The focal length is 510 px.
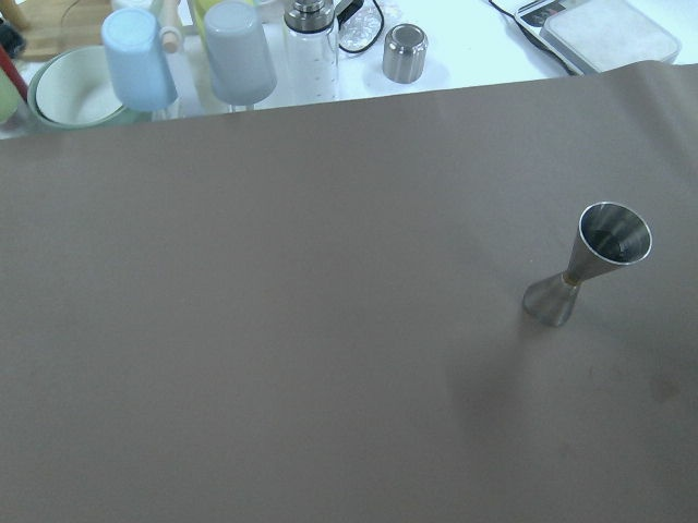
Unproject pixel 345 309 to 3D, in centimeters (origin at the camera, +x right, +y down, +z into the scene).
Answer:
(-0.4, 3.9, 42.9)

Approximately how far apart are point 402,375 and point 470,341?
64 millimetres

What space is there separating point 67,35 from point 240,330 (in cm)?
56.6

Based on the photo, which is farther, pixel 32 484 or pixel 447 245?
pixel 447 245

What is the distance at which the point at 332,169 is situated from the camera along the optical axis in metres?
0.497

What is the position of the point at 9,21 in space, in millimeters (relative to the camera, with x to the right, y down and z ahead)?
(-474, -339, 700)

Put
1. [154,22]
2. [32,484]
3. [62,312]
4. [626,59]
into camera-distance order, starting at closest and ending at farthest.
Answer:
1. [32,484]
2. [62,312]
3. [154,22]
4. [626,59]

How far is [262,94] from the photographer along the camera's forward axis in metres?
0.561

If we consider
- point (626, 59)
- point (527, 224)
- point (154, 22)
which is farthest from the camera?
point (626, 59)

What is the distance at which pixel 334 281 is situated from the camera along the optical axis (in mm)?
441

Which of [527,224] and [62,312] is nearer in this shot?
[62,312]

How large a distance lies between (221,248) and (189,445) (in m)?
0.167

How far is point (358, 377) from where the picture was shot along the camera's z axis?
402 millimetres

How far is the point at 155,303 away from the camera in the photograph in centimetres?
42.8

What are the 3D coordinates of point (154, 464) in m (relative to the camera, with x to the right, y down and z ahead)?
(-0.142, 0.146, 0.370)

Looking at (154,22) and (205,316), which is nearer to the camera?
(205,316)

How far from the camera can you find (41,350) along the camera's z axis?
1.339 ft

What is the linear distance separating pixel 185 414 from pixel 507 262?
0.977 feet

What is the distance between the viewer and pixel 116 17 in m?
0.501

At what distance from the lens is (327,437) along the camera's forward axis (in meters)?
0.381

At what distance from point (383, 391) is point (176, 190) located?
270 mm

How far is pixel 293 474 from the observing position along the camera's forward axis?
0.368 m

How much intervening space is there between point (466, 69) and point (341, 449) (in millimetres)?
557
